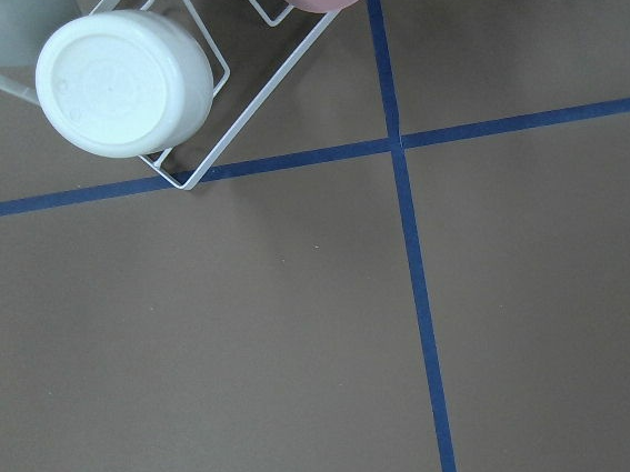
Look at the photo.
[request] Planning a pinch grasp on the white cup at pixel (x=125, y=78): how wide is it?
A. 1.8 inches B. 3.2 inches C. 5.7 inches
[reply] B
